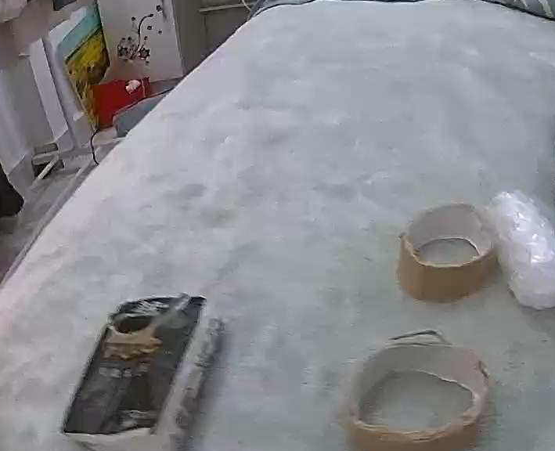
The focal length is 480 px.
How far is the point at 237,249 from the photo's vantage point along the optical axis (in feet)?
0.869

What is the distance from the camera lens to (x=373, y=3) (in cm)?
81.7

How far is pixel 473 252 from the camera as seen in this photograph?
23.4cm

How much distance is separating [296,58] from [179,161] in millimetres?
247

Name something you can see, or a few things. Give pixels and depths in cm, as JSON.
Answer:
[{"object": "bed", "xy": [272, 139], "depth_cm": 37.2}]

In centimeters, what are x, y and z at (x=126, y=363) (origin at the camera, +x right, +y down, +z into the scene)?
(-6.4, 5.3, 18.7)

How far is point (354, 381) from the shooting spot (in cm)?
16.8

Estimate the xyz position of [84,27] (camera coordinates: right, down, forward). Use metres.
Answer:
(-0.714, -0.730, 1.530)

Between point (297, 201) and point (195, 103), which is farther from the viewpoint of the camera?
point (195, 103)

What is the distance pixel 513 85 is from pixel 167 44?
58.08 inches

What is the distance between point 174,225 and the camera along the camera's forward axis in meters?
0.296

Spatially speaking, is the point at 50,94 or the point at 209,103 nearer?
the point at 209,103

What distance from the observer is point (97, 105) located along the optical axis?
5.319 ft

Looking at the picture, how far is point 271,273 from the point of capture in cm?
24.4

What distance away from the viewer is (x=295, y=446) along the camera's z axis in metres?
0.164

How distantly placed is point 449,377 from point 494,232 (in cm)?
7.9

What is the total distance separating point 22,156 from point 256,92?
1242 millimetres

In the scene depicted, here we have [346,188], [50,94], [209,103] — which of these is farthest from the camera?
[50,94]
